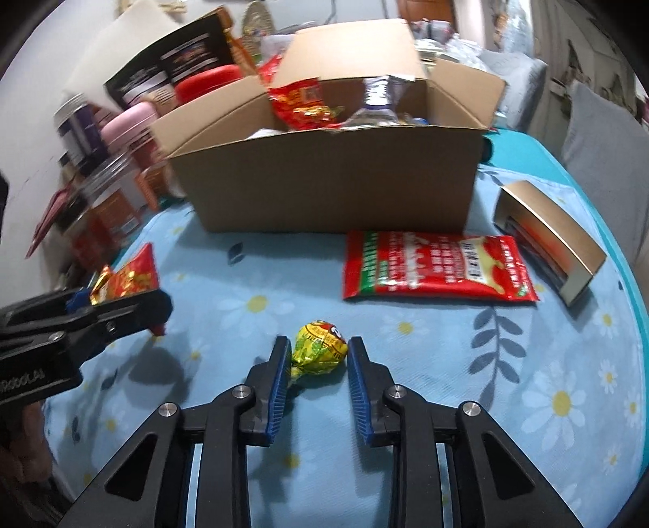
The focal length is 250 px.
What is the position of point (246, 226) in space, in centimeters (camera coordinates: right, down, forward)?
(-6.2, -4.3, 20.4)

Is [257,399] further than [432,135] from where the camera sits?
No

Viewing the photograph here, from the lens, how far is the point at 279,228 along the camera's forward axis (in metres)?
0.197

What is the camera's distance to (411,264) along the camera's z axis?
14.8 centimetres

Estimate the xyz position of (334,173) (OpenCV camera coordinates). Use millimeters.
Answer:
(9, -63, 141)

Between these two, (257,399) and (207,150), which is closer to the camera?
(257,399)

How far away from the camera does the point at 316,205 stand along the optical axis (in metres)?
0.168

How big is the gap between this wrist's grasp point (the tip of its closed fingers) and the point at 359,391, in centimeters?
4.7

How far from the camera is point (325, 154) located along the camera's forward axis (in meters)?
0.131

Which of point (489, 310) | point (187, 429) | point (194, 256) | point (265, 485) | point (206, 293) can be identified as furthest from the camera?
point (194, 256)

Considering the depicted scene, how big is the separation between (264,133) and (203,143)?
73 millimetres

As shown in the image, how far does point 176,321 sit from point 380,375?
0.151 metres

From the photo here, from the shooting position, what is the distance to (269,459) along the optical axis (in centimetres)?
10.0

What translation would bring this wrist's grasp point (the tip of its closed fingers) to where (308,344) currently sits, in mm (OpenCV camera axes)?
(-6, -6, -18)

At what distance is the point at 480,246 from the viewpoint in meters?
0.147

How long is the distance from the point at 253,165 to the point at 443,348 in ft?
0.522

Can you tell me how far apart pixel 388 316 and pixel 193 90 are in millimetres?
336

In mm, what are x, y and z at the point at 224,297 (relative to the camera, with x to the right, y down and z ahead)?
(-68, 14, 171)

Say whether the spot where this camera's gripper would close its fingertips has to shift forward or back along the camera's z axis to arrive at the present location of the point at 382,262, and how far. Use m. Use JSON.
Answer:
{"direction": "forward", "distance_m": 0.023}

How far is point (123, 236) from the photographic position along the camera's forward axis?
238 millimetres

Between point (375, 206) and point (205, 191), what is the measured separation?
5.20 inches

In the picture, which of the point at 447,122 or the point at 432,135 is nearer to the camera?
the point at 432,135

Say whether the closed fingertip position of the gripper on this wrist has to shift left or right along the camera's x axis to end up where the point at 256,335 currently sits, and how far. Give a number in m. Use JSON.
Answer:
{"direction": "left", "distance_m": 0.039}

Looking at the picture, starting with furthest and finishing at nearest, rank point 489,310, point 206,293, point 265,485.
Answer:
point 206,293, point 489,310, point 265,485

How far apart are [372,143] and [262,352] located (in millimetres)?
133

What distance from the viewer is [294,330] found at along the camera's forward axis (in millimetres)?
145

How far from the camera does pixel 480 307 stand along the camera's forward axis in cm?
13.0
